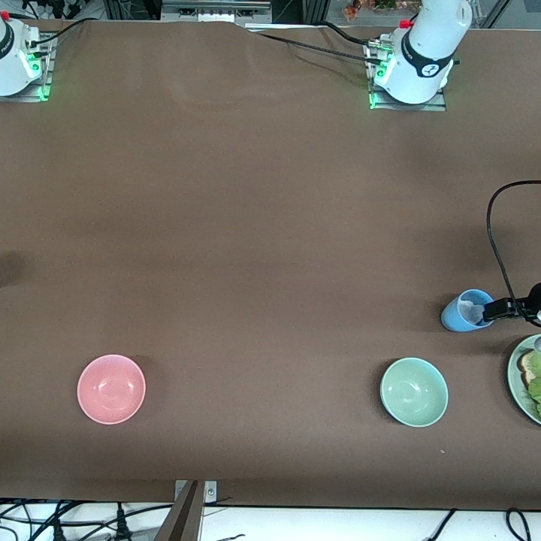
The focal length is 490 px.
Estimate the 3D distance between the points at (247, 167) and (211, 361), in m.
0.476
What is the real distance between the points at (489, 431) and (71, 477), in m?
0.847
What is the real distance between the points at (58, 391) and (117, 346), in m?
0.150
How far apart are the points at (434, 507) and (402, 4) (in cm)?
211.9
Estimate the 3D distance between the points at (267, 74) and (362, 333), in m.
0.692
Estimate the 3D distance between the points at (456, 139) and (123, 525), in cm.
116.0
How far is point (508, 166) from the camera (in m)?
1.192
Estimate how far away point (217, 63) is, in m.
1.271
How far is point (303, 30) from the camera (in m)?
1.319
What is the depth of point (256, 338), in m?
1.058
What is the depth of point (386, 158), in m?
1.193
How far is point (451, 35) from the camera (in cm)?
105.3
